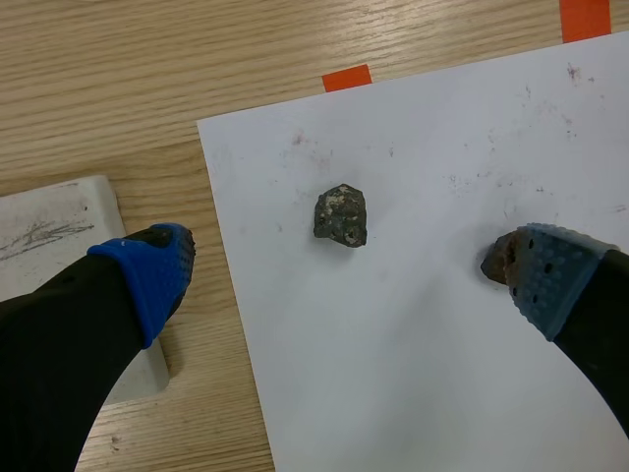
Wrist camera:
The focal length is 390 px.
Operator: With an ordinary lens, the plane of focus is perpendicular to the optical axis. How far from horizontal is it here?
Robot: around 7 deg
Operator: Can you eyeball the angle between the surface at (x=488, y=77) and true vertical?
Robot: around 90 deg
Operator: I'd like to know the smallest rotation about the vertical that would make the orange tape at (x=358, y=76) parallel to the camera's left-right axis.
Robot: around 14 deg
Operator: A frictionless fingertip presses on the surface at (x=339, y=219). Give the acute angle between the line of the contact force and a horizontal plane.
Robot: around 76 deg
